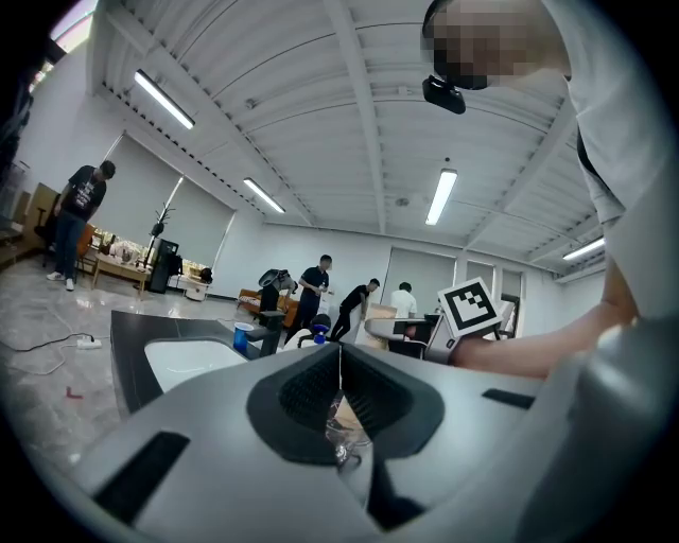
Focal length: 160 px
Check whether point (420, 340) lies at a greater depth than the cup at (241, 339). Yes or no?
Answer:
no
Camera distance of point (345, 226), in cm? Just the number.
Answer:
399.1
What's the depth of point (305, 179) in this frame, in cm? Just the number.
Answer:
273.3
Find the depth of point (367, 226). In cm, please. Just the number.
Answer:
380.6
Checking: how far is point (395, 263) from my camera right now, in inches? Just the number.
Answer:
144.7
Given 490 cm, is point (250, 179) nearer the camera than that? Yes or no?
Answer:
yes
